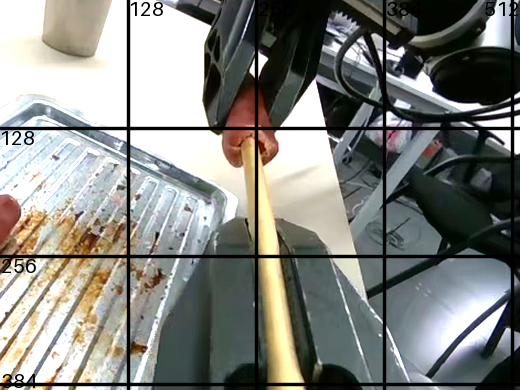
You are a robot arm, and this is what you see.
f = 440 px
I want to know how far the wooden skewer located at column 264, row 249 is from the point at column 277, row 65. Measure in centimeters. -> 10.6 cm.
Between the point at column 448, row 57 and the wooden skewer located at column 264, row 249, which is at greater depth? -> The point at column 448, row 57.
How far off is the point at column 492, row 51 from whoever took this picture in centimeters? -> 30.8 cm.
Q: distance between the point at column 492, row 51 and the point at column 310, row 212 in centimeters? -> 16.9 cm.
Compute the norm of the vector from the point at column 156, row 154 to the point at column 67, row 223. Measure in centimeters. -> 9.3 cm.
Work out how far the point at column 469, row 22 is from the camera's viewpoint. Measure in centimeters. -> 29.6 cm.
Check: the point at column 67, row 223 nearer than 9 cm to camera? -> No.
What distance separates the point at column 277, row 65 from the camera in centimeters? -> 16.6 cm.
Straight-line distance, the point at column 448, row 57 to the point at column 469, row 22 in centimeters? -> 3.0 cm.
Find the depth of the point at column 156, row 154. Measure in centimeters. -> 28.7 cm.
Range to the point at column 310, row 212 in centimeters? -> 34.9 cm.
